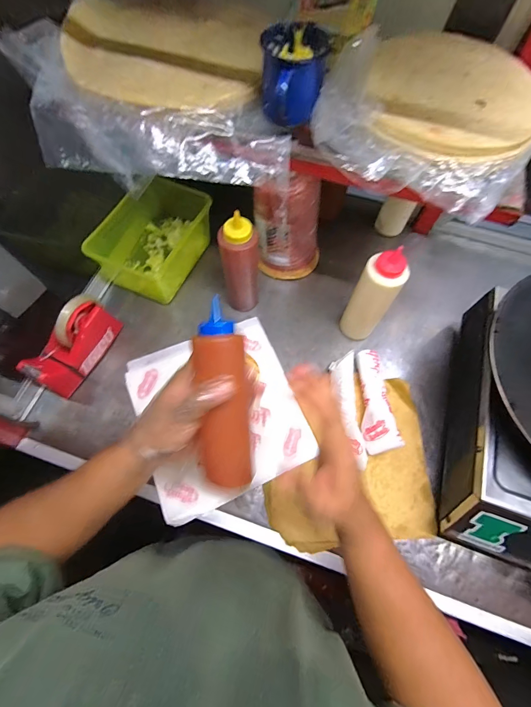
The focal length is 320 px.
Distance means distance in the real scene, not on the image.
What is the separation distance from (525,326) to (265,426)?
0.399 meters

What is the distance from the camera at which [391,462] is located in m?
0.505

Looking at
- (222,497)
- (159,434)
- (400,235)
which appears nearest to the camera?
(159,434)

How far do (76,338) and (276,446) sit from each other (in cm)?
36.5

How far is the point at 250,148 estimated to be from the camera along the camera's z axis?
374mm

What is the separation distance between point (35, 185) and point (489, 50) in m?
0.789

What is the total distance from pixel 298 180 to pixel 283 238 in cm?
10.2

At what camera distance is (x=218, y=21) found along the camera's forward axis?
44.2 cm

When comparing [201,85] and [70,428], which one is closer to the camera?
[201,85]

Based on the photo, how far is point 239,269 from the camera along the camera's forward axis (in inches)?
20.22

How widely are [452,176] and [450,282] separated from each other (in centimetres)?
38.5

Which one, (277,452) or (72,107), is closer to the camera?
(72,107)

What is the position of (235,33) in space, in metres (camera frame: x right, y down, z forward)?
(-0.041, -0.431, 0.427)

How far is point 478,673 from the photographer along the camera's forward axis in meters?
0.311

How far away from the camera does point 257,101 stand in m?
0.385

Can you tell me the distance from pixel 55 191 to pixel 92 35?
0.337 metres

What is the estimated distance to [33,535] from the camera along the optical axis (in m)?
0.332

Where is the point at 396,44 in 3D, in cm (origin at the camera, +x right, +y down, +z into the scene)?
(17.0, -40.2, 41.2)

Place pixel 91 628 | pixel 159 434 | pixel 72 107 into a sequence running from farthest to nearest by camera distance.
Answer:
pixel 72 107 > pixel 159 434 > pixel 91 628

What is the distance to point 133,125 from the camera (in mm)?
365

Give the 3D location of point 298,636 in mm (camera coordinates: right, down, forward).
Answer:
(30, 259, 290)

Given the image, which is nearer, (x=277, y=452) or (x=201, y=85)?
(x=201, y=85)

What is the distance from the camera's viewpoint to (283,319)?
2.034ft
